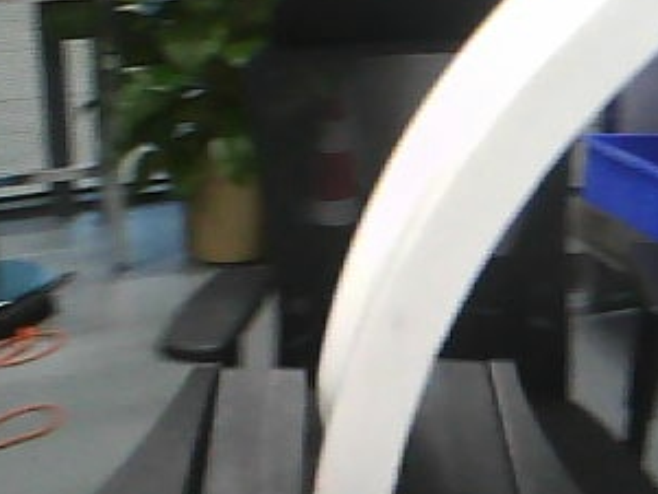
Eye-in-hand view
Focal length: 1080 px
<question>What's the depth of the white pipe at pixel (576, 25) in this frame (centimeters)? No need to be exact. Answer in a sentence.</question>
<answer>Along the camera's viewing axis, the white pipe at pixel (576, 25) is 8 centimeters out.</answer>
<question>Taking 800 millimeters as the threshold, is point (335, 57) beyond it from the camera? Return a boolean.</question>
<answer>True</answer>
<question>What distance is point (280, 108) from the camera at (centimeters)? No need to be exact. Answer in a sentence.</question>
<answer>The camera sees point (280, 108) at a depth of 158 centimeters.</answer>
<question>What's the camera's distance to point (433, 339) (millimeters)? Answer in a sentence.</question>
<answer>Measured from the camera, point (433, 339) is 86 millimeters away.</answer>
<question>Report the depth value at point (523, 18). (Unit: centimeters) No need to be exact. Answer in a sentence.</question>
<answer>The depth of point (523, 18) is 9 centimeters.</answer>
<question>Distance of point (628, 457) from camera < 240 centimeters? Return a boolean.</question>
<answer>True</answer>
